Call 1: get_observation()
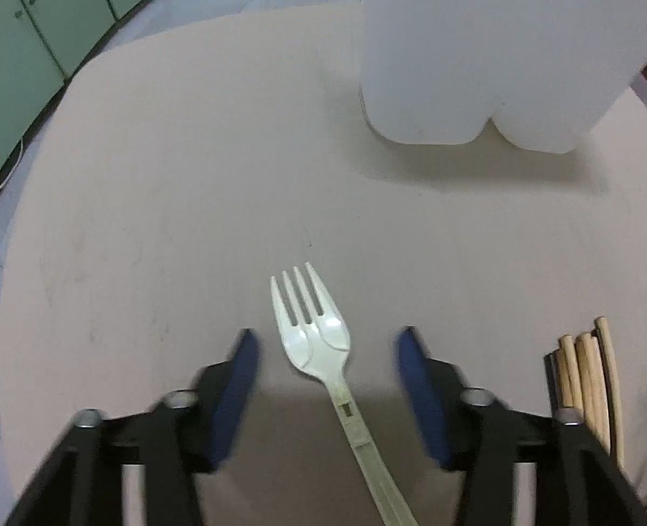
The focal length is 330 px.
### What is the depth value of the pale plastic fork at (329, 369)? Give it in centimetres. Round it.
about 11 cm

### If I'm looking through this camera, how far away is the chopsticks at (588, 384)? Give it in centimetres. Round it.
about 11 cm

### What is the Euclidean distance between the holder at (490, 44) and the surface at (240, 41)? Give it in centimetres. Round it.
about 17 cm

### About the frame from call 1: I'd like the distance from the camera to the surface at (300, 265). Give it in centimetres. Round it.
about 13 cm

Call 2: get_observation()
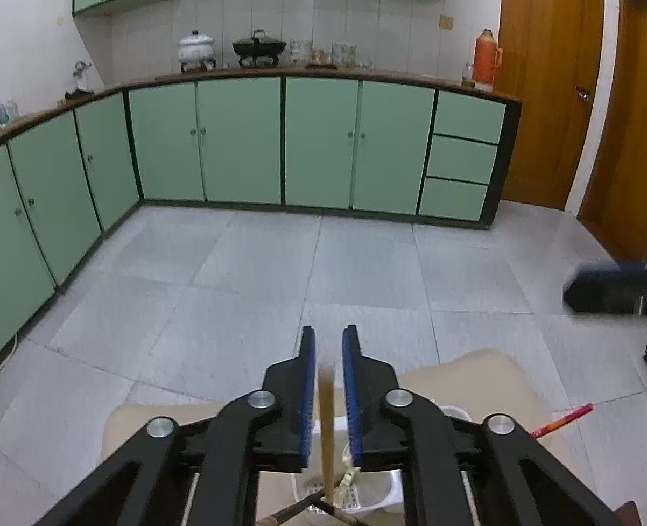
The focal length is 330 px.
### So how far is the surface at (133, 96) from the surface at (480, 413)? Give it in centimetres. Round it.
about 200 cm

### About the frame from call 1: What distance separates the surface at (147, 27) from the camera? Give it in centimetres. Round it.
about 106 cm

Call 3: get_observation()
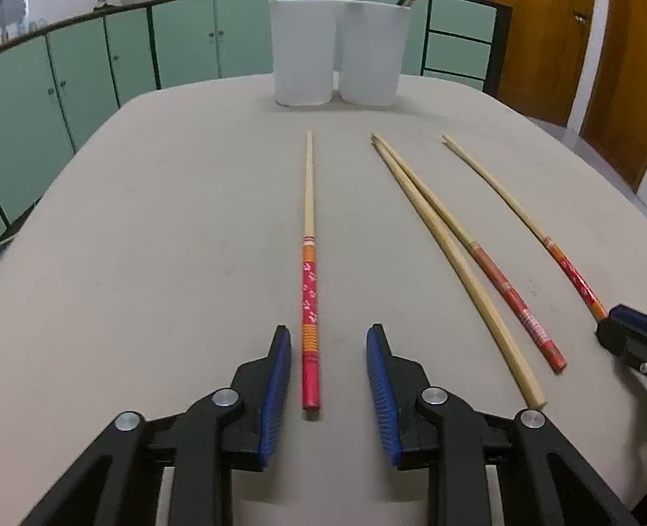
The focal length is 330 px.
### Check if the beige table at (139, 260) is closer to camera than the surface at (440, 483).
no

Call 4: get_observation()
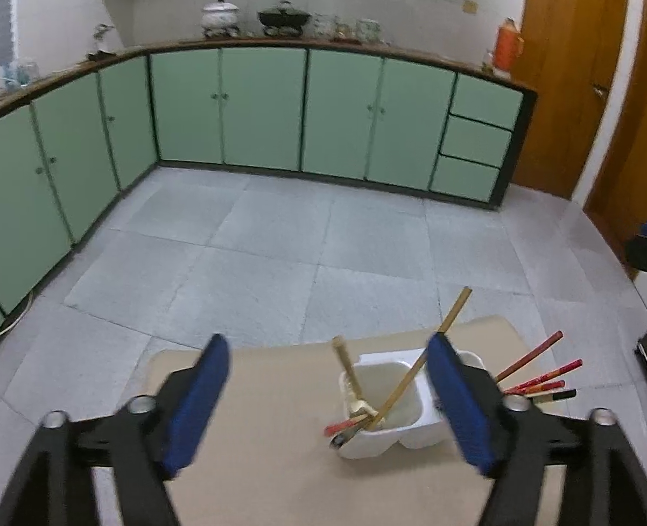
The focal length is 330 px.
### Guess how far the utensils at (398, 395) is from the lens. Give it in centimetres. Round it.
about 29 cm

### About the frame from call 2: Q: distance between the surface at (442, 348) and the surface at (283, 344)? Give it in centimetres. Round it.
about 55 cm

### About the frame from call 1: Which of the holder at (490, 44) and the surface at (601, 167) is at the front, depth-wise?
the holder at (490, 44)

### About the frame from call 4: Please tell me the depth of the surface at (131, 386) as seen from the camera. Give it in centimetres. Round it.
about 83 cm

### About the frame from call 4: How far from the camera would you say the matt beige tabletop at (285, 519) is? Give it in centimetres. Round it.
about 27 cm

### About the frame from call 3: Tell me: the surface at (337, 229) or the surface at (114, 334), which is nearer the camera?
the surface at (114, 334)

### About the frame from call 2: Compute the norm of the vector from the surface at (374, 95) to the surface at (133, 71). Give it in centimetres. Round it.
about 178 cm

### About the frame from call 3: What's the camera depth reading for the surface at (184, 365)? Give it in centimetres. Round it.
about 12 cm

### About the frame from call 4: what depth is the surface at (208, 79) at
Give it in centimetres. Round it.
about 148 cm

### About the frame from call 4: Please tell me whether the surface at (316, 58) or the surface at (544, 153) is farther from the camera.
the surface at (544, 153)

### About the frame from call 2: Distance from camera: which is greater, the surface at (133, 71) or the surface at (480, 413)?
the surface at (133, 71)

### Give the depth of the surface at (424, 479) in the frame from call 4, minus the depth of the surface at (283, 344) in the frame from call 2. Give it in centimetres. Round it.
-78 cm

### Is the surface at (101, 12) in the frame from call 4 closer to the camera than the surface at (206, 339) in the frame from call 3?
no

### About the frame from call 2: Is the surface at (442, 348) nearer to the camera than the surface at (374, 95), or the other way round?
the surface at (442, 348)

